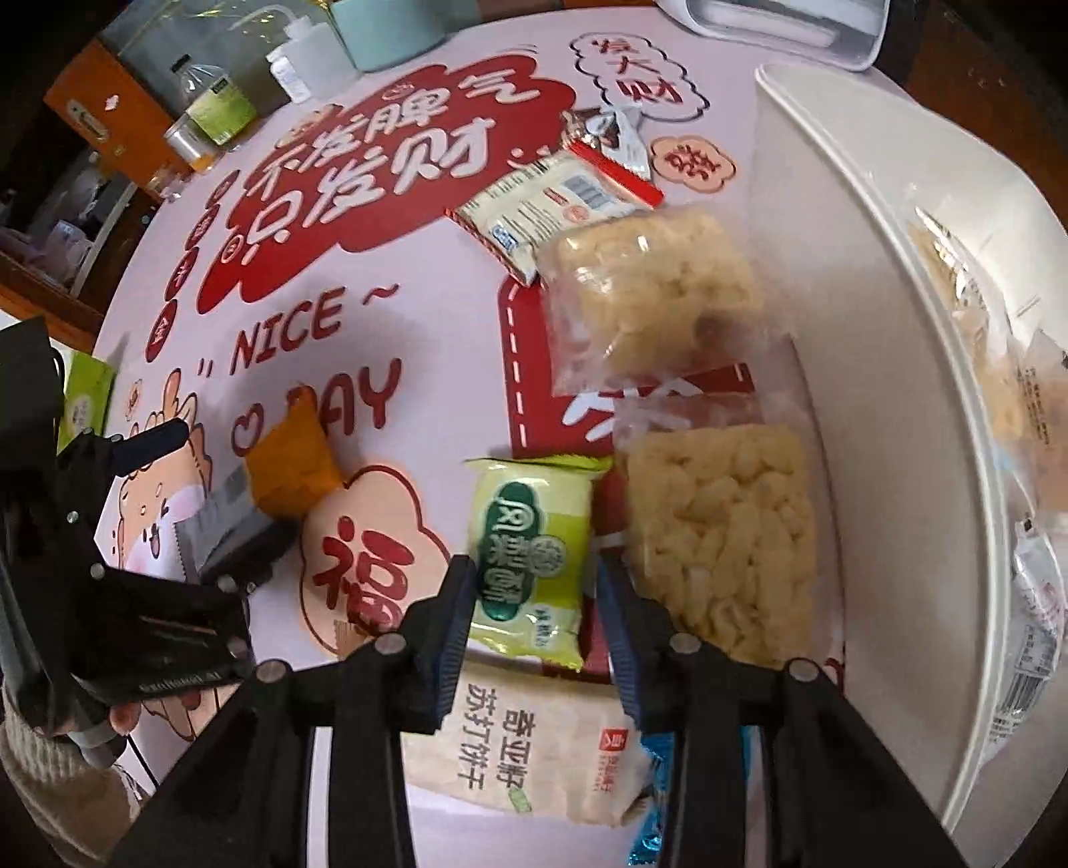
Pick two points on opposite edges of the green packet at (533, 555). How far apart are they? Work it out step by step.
Actual size ≈ 3.8 cm
Opposite edges: (467, 546), (583, 562)
Size in pixels = √((583 − 467)² + (562 − 546)²) = 117 px
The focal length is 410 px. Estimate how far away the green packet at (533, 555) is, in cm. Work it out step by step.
Distance = focal length × actual size / size in pixels = 410 × 3.8 / 117 = 13.3 cm
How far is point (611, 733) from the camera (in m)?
0.113
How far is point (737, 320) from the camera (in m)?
0.129
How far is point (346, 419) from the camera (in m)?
0.172
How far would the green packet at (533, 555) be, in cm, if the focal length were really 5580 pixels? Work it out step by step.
Distance = focal length × actual size / size in pixels = 5580 × 3.8 / 117 = 181.2 cm
